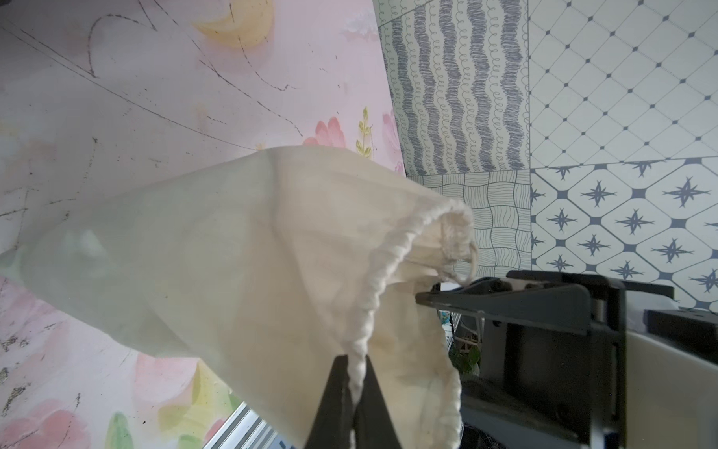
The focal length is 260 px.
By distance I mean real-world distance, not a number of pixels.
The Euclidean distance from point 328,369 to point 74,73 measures 29.3 centimetres.
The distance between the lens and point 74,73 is 20.6 centimetres.
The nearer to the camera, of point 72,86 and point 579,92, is point 72,86.
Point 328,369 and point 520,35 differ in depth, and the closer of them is point 328,369.
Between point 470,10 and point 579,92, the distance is 25.0 centimetres.
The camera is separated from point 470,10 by 52.0 centimetres.
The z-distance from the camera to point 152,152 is 25.0 centimetres.
